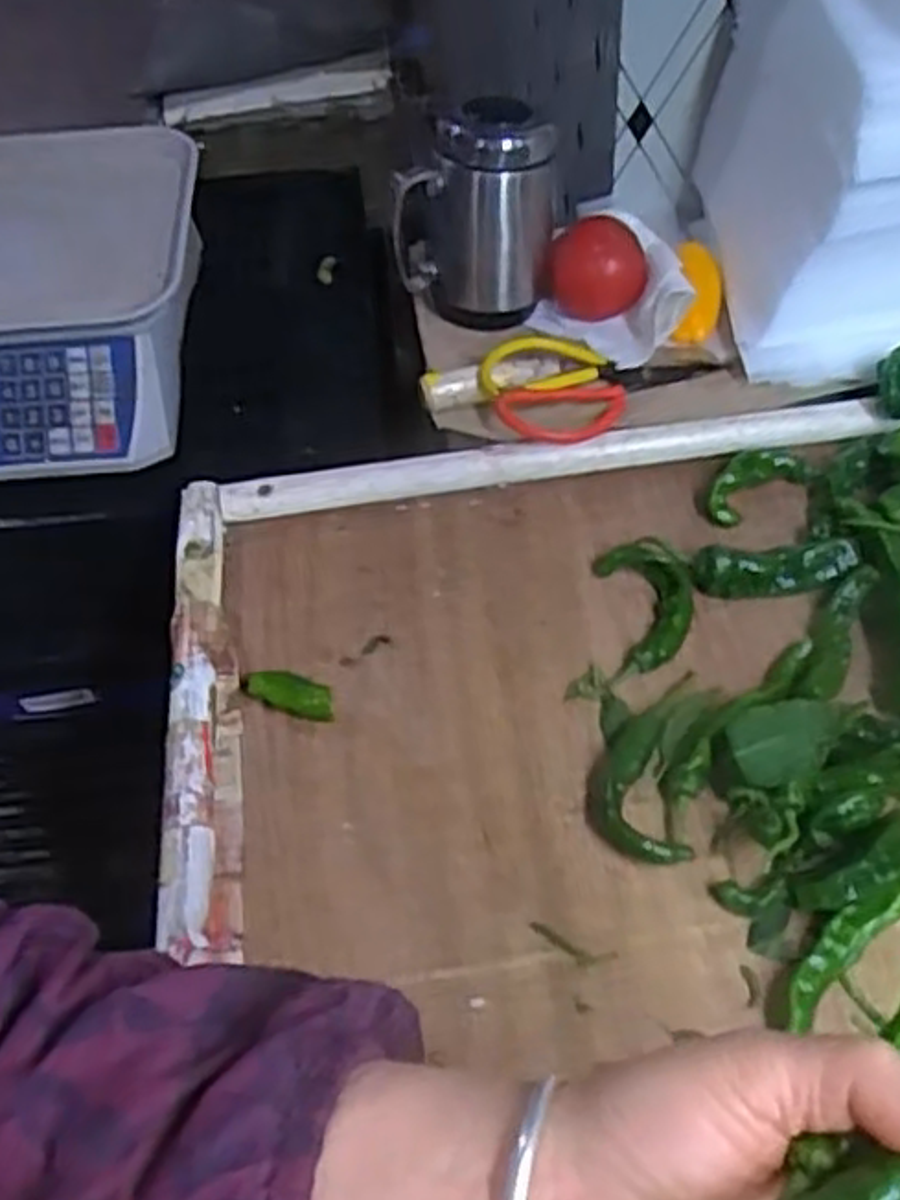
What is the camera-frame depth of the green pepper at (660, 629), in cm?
64.0
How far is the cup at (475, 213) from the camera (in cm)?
78.1
